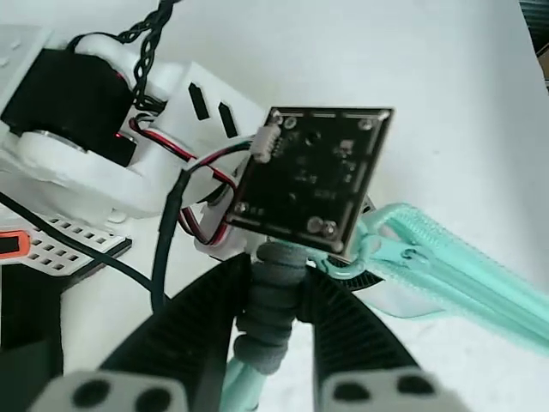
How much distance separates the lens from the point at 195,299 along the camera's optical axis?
4.32 inches

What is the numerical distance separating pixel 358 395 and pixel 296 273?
0.187 feet

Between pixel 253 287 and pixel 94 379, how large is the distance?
0.201 ft

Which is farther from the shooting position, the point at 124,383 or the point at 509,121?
the point at 509,121

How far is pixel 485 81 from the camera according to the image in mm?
448

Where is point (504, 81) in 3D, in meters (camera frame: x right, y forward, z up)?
(0.263, 0.458, 0.148)

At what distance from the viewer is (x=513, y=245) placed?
41.7cm

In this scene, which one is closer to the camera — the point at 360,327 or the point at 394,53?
the point at 360,327

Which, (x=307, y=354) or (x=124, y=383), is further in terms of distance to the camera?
(x=307, y=354)

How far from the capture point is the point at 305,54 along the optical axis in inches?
15.02

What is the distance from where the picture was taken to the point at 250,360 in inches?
4.89

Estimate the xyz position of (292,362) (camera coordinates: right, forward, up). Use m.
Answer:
(0.008, 0.331, -0.133)

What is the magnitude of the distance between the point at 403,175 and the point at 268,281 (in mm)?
297

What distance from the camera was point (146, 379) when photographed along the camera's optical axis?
0.077 m

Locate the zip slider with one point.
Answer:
(403, 252)

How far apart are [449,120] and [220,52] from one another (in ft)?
0.825

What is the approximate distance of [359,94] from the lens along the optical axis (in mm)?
393

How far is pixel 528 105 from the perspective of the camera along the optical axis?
18.15 inches
